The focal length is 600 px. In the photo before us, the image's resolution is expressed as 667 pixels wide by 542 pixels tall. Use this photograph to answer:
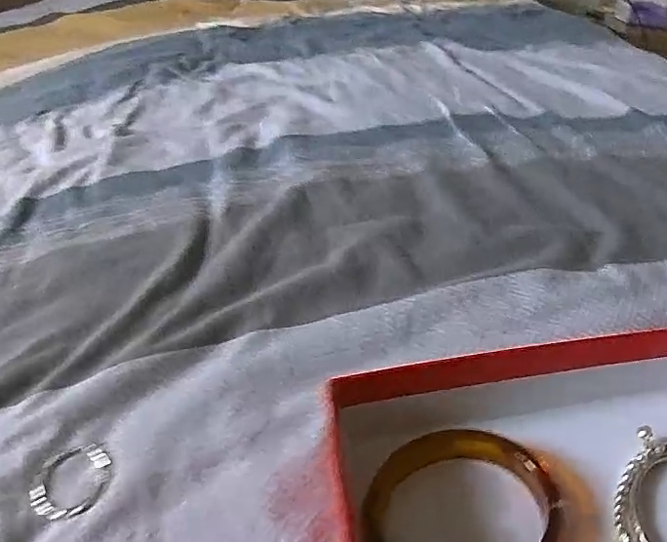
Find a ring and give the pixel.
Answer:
(71, 482)

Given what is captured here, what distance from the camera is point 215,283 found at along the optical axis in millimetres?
353

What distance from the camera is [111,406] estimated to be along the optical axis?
28.0 cm

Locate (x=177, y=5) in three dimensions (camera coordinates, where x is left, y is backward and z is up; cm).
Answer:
(36.3, -117.9, 57.4)

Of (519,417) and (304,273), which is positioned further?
(304,273)

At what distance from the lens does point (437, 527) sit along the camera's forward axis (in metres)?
0.21

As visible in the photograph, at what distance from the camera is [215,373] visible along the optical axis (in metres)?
0.29

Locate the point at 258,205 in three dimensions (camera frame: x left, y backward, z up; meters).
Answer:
(0.054, -0.429, 0.048)

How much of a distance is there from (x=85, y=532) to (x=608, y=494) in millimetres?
220

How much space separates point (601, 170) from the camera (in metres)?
0.45

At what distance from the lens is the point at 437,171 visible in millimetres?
449

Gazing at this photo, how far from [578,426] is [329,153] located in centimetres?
32.7

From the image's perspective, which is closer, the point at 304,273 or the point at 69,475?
the point at 69,475

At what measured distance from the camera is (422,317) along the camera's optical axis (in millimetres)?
304

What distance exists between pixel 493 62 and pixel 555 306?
0.54m

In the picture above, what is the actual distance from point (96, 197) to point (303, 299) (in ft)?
0.85

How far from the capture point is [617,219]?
1.225ft
